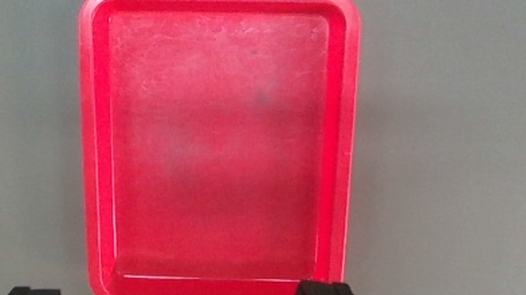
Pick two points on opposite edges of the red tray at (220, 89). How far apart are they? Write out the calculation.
True size ≈ 26.4 cm
Edges: (83, 148), (351, 151)
Size in the image = √((351 - 83)² + (151 - 148)²) = 268 px
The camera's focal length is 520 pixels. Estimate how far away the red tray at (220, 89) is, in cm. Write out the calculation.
Depth = focal length · true size / size in the image = 520 · 26.4 / 268 = 51.2 cm
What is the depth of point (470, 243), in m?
0.553
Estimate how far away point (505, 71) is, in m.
0.515
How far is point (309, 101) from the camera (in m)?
0.526
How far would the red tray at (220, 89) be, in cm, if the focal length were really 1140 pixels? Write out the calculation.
Depth = focal length · true size / size in the image = 1140 · 26.4 / 268 = 112.3 cm
